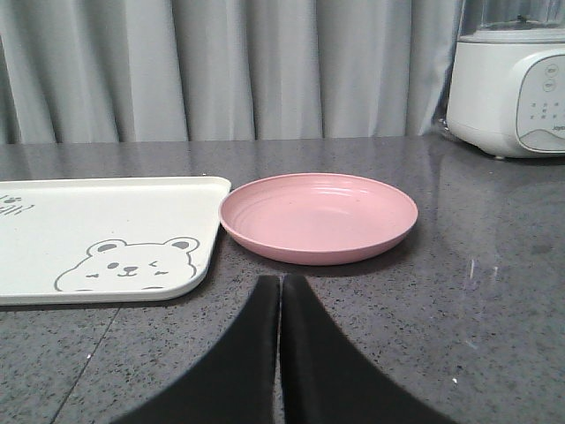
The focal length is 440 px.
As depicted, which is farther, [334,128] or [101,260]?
[334,128]

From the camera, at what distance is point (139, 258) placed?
39.4 centimetres

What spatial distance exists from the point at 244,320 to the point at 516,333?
0.890 feet

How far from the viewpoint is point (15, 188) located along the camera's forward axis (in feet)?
1.878

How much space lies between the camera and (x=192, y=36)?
2.548ft

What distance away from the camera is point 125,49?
0.781 m

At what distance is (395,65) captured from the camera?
0.778 m

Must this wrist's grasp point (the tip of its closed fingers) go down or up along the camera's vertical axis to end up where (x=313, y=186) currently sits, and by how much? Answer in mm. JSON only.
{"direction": "up", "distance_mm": 44}

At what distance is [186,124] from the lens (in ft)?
2.714

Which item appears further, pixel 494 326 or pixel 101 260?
pixel 101 260

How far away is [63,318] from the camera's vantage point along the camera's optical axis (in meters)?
0.324

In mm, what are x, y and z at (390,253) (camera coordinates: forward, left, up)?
(399, -99, -51)

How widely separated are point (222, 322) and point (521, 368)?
0.632ft

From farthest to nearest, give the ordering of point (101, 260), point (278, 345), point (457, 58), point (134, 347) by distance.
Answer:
point (457, 58) → point (101, 260) → point (134, 347) → point (278, 345)

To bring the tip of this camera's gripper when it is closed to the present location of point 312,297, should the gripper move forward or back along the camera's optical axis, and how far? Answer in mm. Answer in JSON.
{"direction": "back", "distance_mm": 18}

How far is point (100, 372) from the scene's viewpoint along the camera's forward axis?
0.273m

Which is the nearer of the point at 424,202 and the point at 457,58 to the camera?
the point at 424,202

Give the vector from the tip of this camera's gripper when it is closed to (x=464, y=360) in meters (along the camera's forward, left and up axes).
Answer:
(0.153, -0.113, -0.071)

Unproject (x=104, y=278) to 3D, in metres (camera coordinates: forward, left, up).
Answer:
(0.365, 0.146, -0.066)

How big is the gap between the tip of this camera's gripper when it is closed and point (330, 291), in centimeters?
23.2

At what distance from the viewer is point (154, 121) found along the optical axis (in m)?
0.815

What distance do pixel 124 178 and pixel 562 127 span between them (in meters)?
0.590

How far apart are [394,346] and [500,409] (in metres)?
0.068

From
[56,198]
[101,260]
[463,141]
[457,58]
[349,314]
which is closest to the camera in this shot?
[349,314]

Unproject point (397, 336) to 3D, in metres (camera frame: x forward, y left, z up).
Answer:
(0.296, -0.078, -0.093)

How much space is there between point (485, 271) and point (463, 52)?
0.438 meters
